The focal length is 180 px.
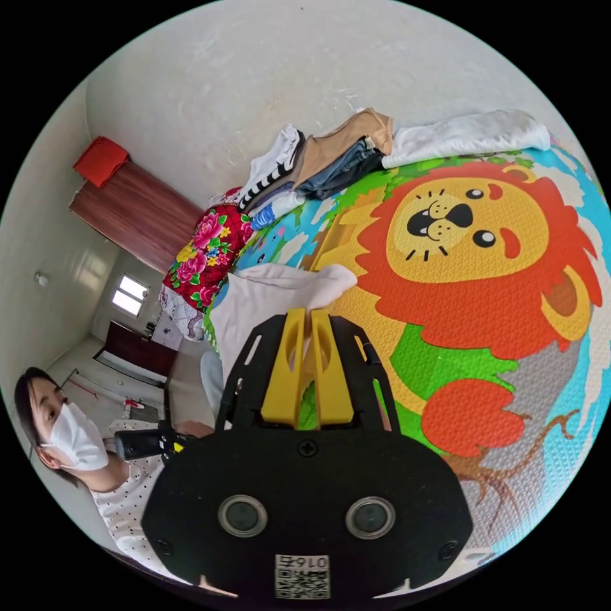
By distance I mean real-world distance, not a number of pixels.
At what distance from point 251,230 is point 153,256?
3.889 ft

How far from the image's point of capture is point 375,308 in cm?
26.0

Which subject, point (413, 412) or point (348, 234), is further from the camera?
point (348, 234)

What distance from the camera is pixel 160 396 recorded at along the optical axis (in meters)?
3.437

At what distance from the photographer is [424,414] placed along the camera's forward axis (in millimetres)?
149

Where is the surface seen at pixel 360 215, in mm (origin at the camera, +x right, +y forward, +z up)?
(131, 400, 239)

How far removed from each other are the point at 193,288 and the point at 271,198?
27.56 inches

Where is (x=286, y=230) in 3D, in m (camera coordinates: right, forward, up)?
(-0.094, 0.717, 0.346)

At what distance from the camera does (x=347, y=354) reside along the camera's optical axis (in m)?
0.082

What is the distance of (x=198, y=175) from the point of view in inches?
43.89

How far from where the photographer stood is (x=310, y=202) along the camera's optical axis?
0.690 meters

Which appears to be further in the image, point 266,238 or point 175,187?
point 175,187

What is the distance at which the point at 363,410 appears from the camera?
0.060m

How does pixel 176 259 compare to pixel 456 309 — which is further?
pixel 176 259

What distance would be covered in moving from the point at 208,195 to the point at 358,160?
5.120ft

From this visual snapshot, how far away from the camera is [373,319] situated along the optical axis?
25.5cm

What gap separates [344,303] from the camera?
0.308m

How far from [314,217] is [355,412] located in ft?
2.100

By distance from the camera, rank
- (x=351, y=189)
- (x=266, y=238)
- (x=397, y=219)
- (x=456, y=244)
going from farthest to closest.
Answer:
(x=266, y=238) → (x=351, y=189) → (x=397, y=219) → (x=456, y=244)

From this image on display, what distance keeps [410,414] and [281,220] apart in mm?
922

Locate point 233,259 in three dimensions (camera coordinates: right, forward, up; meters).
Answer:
(-0.478, 1.073, 0.335)

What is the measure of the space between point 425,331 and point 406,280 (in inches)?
3.43

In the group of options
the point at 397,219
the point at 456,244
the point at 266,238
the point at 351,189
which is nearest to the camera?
the point at 456,244
